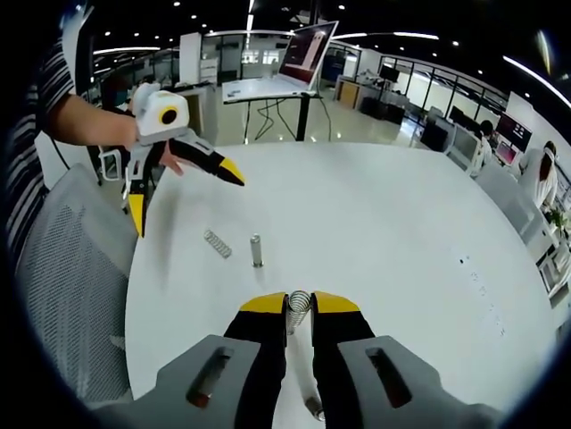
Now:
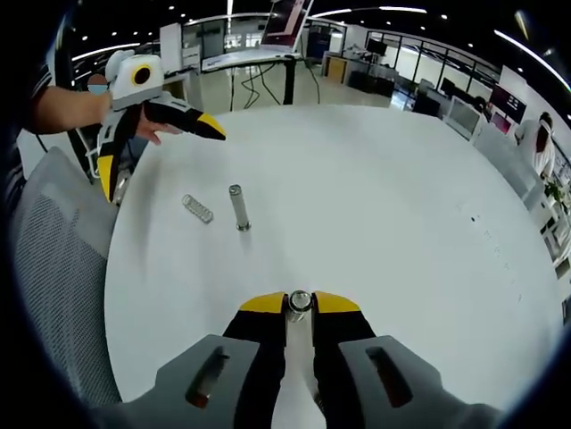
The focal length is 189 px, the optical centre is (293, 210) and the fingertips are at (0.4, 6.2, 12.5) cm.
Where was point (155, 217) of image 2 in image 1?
[176, 243]
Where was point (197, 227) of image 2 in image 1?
[216, 260]
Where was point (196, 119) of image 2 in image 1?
[218, 164]
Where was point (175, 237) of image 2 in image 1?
[196, 266]
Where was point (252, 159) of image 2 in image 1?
[267, 201]
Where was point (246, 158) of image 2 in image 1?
[261, 199]
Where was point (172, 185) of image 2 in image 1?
[192, 215]
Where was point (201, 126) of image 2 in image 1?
[222, 170]
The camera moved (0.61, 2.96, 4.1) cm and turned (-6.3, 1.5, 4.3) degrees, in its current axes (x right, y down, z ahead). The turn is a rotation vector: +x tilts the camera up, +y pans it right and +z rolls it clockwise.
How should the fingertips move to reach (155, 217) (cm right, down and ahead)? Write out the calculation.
In image 1: (176, 243)
Lens distortion: too large to triangulate
Depth by eye ~ 20.3 cm
Right of the camera ~ -18.4 cm
Down from the camera ~ 0.9 cm
Offset = (right, down, depth) - fingertips = (-18.4, 0.9, 20.3) - (0.4, 6.2, 12.5) = (-18.8, -5.3, 7.8) cm
Between the fingers? no
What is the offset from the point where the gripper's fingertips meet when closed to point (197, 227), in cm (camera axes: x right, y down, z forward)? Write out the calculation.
In image 1: (216, 260)
Lens distortion: too large to triangulate
Depth by eye ~ 20.0 cm
Right of the camera ~ -11.3 cm
Down from the camera ~ 2.0 cm
Offset = (right, down, depth) - fingertips = (-11.3, 2.0, 20.0) - (0.4, 6.2, 12.5) = (-11.7, -4.2, 7.5) cm
Between the fingers? no
